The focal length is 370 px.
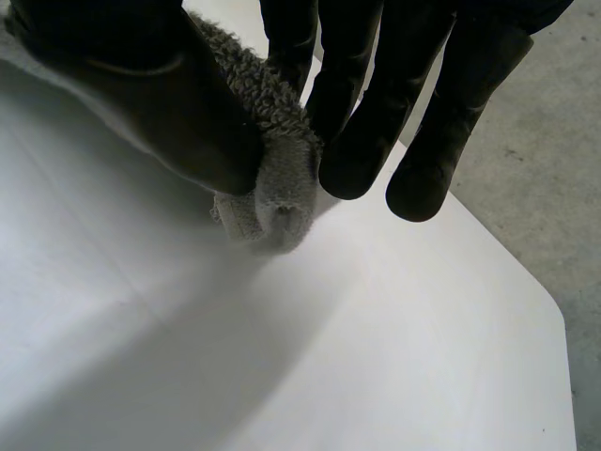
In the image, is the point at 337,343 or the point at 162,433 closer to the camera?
the point at 162,433

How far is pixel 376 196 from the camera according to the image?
17.37 inches

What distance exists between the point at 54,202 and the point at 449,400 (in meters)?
0.314

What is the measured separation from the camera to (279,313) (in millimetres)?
249

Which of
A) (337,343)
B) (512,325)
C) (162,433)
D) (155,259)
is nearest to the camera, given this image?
(162,433)

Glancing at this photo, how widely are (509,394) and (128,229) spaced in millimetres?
371

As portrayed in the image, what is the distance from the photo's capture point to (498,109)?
555 millimetres

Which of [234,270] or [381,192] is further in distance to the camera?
[381,192]

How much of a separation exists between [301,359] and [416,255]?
0.220 metres

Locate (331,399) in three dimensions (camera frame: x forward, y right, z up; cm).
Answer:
(23.2, 2.1, -11.2)

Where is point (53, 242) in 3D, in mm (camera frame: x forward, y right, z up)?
(191, -127, -11)

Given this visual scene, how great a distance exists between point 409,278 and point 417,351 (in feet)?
0.265

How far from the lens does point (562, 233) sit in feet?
1.844

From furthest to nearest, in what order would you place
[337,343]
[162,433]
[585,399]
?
1. [585,399]
2. [337,343]
3. [162,433]

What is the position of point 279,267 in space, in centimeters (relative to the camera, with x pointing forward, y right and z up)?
(27.4, -1.3, -3.3)

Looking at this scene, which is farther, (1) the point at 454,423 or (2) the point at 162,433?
(1) the point at 454,423

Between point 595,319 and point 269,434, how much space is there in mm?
615

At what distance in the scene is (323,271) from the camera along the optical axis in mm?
300

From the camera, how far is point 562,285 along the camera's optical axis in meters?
0.584

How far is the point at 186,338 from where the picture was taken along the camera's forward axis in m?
0.201

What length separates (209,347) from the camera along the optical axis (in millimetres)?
206

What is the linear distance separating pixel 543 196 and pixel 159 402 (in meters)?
0.599

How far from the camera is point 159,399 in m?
0.176
